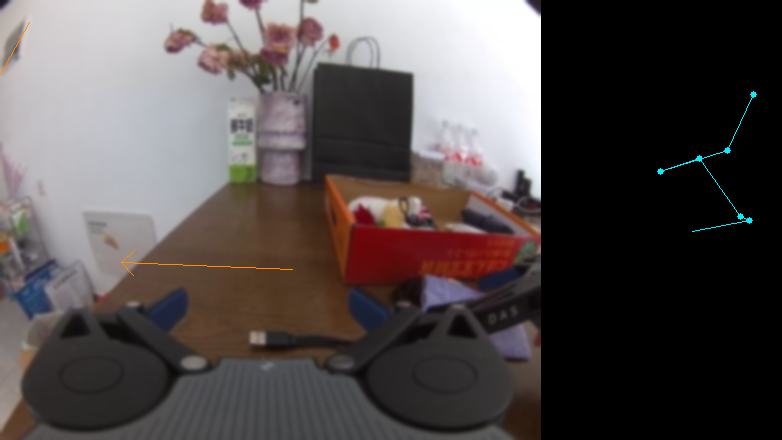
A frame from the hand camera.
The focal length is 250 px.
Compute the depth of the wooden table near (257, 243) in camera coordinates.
Estimated at 357 mm.
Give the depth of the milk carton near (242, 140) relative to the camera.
640 mm or so.
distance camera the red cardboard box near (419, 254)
Roughly 234 mm.
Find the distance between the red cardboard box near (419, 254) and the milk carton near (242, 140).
532 mm
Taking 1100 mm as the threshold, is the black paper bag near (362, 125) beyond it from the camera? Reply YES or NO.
NO
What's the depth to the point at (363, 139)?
Roughly 575 mm.
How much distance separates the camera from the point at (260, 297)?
Roughly 251 mm from the viewpoint.
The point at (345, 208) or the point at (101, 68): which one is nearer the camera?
The point at (345, 208) is in front.
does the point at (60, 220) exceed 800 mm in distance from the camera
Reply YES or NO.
YES
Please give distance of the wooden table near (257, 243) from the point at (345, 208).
About 138 mm apart.
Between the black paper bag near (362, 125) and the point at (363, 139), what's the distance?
About 36 mm apart.
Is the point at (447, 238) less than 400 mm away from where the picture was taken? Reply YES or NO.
YES
